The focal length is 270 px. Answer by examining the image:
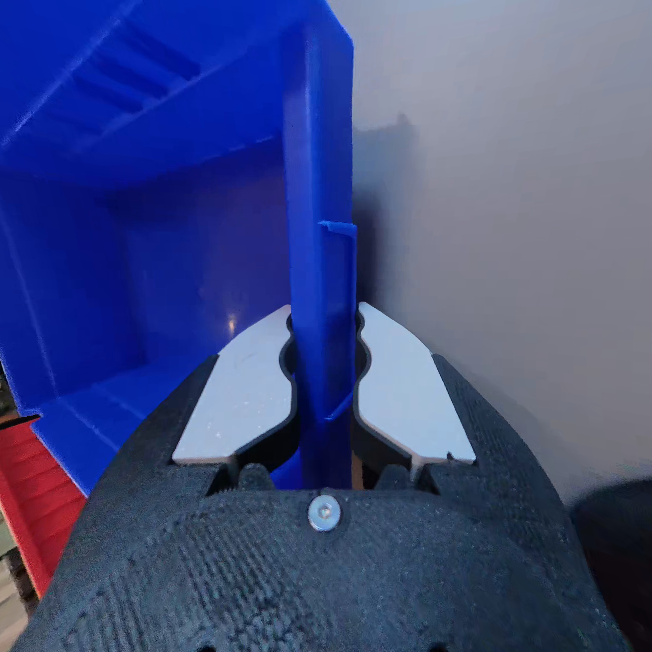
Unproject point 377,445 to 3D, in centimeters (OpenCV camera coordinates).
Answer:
(1.3, 3.0, 6.9)

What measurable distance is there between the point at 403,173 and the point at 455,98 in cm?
3.0

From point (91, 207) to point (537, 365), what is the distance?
14.53 inches

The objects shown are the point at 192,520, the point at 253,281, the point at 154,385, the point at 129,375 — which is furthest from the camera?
the point at 129,375

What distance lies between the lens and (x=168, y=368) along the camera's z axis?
0.282m

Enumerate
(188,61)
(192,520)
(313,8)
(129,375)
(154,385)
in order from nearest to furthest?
(192,520), (313,8), (188,61), (154,385), (129,375)

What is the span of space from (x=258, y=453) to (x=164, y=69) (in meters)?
0.148

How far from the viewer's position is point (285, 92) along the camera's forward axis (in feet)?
0.300

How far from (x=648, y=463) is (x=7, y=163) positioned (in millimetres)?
409

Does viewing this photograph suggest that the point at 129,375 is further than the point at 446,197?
Yes

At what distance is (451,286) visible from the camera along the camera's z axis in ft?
0.402

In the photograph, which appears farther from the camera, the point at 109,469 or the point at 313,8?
the point at 313,8

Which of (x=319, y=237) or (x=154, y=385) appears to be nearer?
(x=319, y=237)

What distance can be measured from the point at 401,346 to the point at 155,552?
0.082 metres

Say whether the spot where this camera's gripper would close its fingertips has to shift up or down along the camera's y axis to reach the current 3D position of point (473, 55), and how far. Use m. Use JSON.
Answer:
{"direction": "up", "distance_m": 0.091}

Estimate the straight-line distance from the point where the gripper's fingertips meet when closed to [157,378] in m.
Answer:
0.219

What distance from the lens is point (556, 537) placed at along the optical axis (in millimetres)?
51

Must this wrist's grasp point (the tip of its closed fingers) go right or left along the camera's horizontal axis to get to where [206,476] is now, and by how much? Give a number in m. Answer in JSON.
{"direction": "left", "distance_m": 0.025}

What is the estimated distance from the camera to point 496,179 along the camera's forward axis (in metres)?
0.105

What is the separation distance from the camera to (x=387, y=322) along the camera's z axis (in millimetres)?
111

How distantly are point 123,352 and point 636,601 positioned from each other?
394mm

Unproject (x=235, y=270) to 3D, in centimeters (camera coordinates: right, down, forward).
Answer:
(-6.6, -4.0, 19.9)

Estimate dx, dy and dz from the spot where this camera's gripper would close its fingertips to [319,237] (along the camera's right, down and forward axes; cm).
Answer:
(-0.2, -2.2, -4.8)

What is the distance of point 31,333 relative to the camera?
0.794ft

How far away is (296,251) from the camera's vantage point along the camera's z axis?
101 mm

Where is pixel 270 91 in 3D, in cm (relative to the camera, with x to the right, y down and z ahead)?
(-2.4, -10.1, 11.8)

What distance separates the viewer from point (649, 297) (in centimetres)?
9.0
